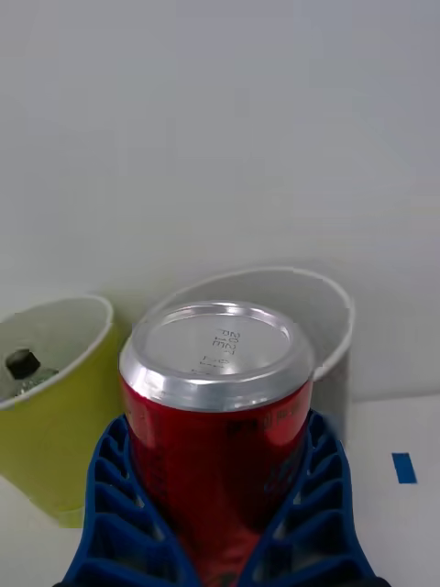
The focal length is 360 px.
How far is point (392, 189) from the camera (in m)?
0.35
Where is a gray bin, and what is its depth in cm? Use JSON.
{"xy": [334, 308], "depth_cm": 37.0}
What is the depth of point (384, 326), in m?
0.44
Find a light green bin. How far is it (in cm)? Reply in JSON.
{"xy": [55, 404], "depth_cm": 33.7}
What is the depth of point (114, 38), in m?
0.34
